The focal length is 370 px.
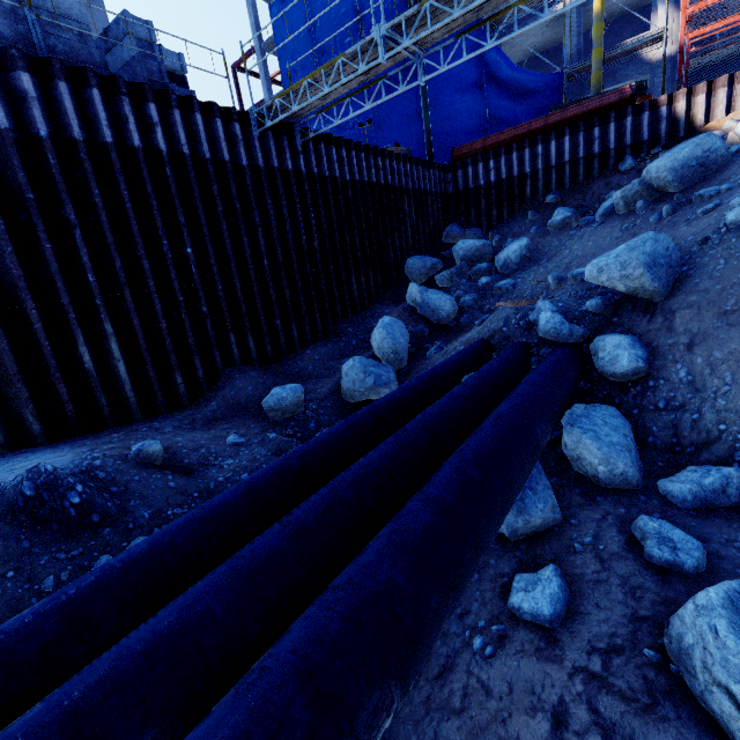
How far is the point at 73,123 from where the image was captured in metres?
6.58

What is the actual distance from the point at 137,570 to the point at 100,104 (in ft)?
27.4

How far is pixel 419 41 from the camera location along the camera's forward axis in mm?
7445

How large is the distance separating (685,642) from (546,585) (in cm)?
92

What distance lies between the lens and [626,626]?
289 cm

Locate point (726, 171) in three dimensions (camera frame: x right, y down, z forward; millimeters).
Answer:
(8360, -4648, 8672)

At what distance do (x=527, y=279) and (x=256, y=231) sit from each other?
7.95m

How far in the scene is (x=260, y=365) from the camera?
10055mm

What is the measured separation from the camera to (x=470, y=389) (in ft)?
16.5

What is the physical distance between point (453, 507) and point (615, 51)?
81.1 feet

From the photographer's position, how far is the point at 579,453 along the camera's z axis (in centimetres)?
454

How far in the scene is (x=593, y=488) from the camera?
174 inches

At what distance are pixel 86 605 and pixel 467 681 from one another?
108 inches

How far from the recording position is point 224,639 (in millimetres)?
2068

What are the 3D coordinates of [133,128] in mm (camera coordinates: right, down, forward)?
(-4676, -4767, 7316)

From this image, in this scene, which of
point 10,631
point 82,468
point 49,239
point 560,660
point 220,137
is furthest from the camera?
point 220,137

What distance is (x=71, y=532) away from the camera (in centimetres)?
433

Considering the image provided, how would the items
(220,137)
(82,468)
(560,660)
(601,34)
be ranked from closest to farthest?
(560,660)
(82,468)
(220,137)
(601,34)

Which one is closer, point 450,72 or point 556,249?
point 556,249

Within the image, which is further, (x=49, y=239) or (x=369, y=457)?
(x=49, y=239)

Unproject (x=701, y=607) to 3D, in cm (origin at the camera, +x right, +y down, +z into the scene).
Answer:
(221, 159, 247)

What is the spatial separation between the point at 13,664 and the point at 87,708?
77 centimetres

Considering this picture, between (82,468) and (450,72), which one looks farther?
(450,72)
